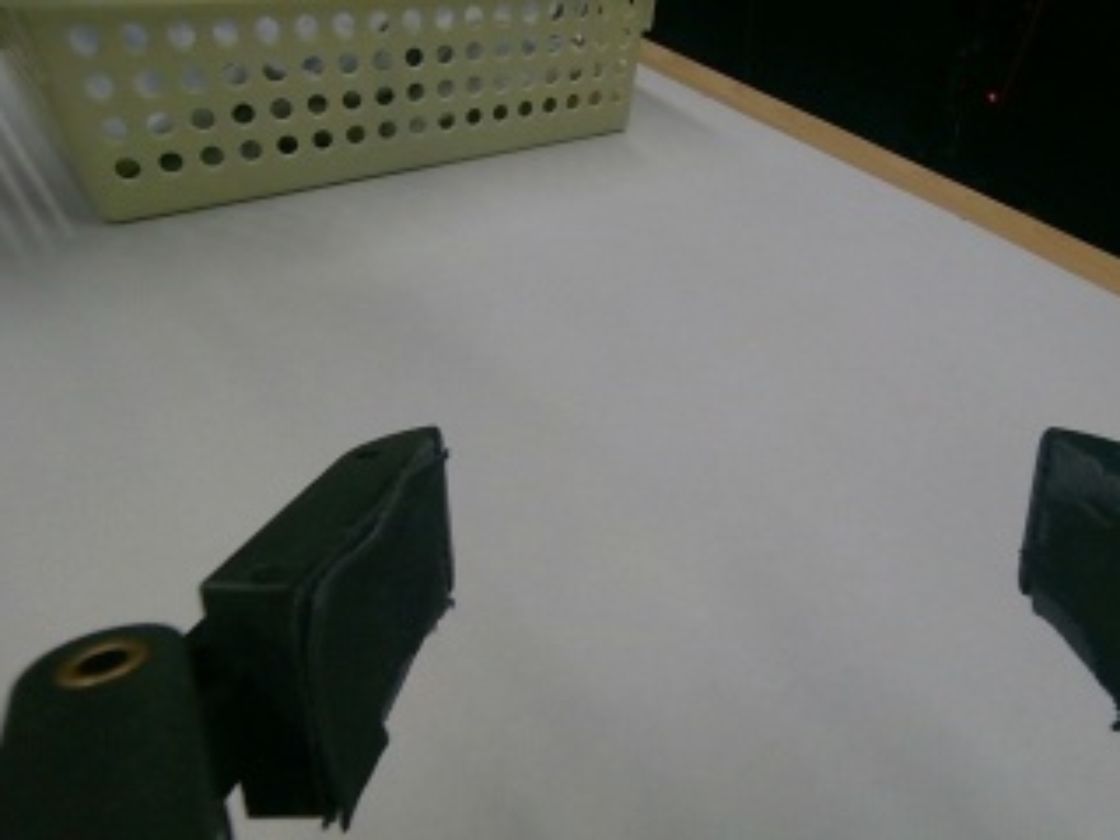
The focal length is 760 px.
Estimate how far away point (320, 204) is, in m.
0.334
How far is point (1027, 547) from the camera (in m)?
0.097
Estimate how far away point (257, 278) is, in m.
0.286
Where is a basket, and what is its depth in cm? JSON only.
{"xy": [334, 99], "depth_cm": 32.6}
